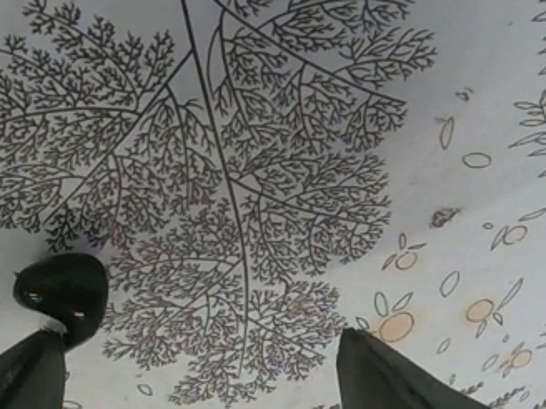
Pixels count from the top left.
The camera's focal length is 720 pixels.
(1) Is the surface at 122,323 nearer to the point the photo was taken from than the surface at 367,356? Return JSON.
Solution: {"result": false}
(2) Is the surface at 230,271 nearer to the point the photo was taken from than the surface at 245,92? Return JSON.
Solution: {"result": false}
(3) Is the surface at 287,22 nearer to the point the photo was taken from than the surface at 526,130? Return JSON.
Solution: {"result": true}
(4) Given 6.3 centimetres, is the surface at 114,68 nearer the camera than that? Return JSON.
Solution: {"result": false}
(5) Give the 3D distance separating the surface at 122,323 and the surface at 114,68. I need it in centimetres. Return JSON.
Solution: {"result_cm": 6.3}
